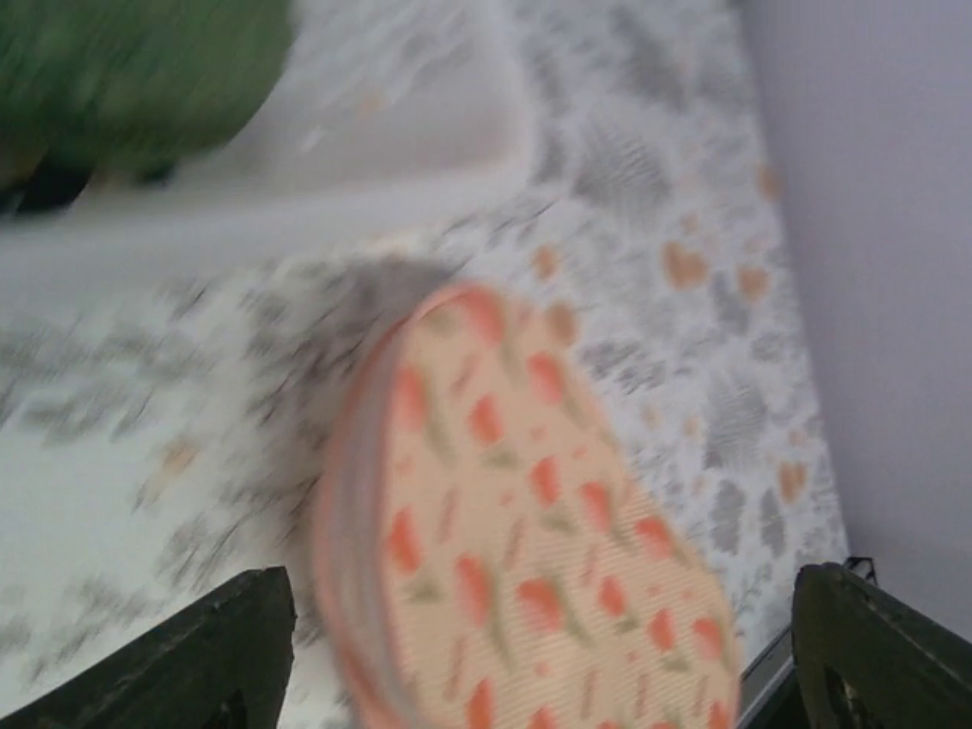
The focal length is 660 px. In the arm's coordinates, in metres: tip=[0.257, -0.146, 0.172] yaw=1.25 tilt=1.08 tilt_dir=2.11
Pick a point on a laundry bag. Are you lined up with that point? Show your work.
Laundry bag: at (527, 608)
Where the gripper would land if it went straight down: (122, 582)
Offset right in the picture: about 0.156 m
Offset up in the picture: about -0.015 m
Picture right, in the arm's axes = (cos(yaw), sin(yaw)) = (cos(1.25), sin(1.25)) = (0.315, 0.949)
Picture up, in the arm's axes = (-sin(yaw), cos(yaw)) = (-0.949, 0.315)
Move = offset right * picture right + offset up * picture up = 0.156 * (0.315, 0.949) + (-0.015) * (-0.949, 0.315) = (0.063, 0.143) m
Target = tip + move = (0.257, -0.146) + (0.063, 0.143) = (0.320, -0.003) m
Distance to move = sqrt(0.063^2 + 0.143^2) = 0.156 m
Lined up (within 0.02 m)? 0.156 >= 0.02, so no
